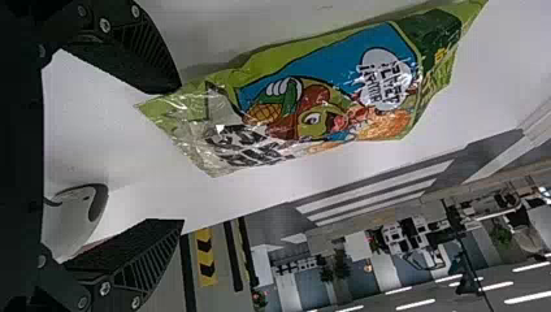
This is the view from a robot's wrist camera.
[request] Of the point at (324, 27) and the point at (177, 31), is the latter farther from the camera? (yes/no)
[reply] No
[request] Camera distance of the point at (411, 246) (meters)?
[reply] About 8.69 m
[request] How far are the point at (177, 31) and the point at (415, 217) from each other (meters)?
[reply] About 9.35 m
[request] Which lies at the greater depth: the point at (87, 225) or the point at (263, 255)?
[reply] The point at (263, 255)
[request] closest to cam between the point at (355, 193) and the point at (415, 217)?
[reply] The point at (355, 193)
